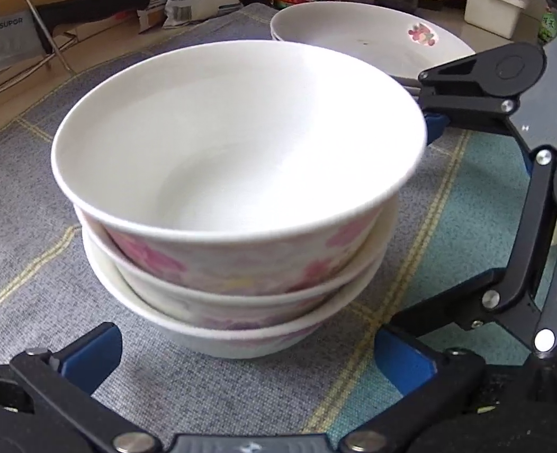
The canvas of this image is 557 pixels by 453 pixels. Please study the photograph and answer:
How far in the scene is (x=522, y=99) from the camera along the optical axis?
15.2 cm

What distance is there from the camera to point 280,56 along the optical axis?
14.8cm

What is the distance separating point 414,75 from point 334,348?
252 mm

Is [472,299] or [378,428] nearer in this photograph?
[378,428]

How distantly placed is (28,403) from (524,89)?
224mm

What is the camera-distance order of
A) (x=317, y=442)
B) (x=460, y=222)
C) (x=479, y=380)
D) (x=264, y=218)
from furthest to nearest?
(x=460, y=222) → (x=264, y=218) → (x=479, y=380) → (x=317, y=442)

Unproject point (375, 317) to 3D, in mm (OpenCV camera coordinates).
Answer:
(43, 40, 168)

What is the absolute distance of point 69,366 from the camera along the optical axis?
9.8 cm

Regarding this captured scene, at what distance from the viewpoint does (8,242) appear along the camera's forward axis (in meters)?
0.183

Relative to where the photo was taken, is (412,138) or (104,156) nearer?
(412,138)

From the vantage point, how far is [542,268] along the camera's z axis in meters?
0.127

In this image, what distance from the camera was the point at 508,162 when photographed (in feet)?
0.842

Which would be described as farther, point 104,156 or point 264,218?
point 264,218

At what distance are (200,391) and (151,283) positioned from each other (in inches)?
2.81

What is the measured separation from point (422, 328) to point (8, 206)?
241 millimetres

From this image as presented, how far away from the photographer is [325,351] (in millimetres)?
157

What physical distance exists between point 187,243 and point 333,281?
0.042 meters

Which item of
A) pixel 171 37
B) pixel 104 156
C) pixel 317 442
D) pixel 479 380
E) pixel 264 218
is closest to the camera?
pixel 317 442

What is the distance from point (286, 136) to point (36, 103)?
25.5 cm

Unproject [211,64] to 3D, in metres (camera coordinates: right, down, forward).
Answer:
(-0.026, -0.066, 0.149)

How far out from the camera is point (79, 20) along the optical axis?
0.290 m

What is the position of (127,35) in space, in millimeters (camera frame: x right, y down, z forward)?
(-175, -228, 407)

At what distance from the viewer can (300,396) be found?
142 millimetres
